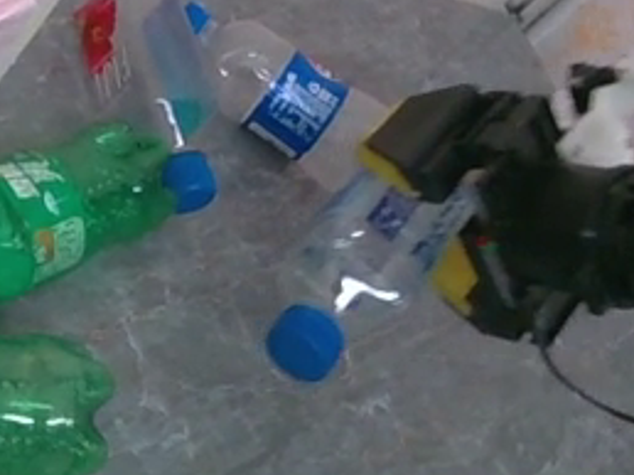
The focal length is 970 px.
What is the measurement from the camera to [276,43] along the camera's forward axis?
585 mm

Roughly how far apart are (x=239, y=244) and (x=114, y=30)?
0.14m

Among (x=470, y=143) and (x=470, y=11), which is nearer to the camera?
(x=470, y=143)

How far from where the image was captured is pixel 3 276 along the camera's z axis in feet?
1.33

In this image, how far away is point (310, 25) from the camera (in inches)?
28.30

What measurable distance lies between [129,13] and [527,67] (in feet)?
1.53

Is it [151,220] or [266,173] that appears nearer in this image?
[151,220]

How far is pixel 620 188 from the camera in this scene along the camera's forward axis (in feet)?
1.34

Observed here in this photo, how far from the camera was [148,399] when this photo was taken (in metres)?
0.47

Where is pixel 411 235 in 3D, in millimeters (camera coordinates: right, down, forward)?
(45, -2, 486)

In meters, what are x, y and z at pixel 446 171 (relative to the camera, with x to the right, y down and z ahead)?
(0.057, -0.030, 0.440)

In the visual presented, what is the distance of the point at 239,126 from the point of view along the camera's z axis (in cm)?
60.7

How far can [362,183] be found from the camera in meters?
0.50

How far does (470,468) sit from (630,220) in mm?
224

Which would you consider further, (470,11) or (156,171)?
(470,11)

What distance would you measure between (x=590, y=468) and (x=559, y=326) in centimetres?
20.2

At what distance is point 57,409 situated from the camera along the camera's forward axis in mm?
373
